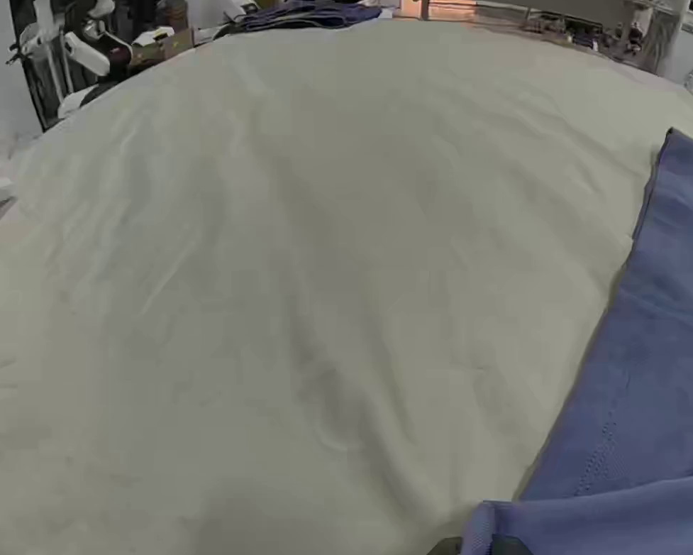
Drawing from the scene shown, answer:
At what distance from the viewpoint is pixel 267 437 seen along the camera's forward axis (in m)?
0.141

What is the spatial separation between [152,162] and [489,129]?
0.271 m

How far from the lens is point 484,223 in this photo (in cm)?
20.6

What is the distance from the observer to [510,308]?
167mm

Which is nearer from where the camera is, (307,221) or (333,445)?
(333,445)

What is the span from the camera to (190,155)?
310 millimetres

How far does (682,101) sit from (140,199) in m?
0.744

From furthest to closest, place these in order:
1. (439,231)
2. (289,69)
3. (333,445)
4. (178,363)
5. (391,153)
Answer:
1. (289,69)
2. (391,153)
3. (439,231)
4. (178,363)
5. (333,445)

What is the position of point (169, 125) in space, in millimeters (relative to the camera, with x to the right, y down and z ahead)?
(-182, -154, 376)

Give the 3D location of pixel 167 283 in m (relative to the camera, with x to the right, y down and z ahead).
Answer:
(-0.094, -0.001, 0.206)

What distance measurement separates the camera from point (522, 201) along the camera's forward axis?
0.724ft

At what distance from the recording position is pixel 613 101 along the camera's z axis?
15.73 inches

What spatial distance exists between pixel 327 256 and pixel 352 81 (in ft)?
0.933

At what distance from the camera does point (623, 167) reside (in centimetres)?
25.8

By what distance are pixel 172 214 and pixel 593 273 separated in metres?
0.248

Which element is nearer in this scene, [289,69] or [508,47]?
[289,69]

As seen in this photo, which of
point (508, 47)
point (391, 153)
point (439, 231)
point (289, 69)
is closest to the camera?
point (439, 231)

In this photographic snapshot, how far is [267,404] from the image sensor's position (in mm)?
151

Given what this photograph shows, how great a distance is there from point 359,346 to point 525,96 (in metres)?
0.349

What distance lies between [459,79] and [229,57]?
374 mm

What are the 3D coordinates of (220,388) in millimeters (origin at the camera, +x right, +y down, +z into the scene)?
(-53, 42, 159)

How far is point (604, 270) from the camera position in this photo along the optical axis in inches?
7.12
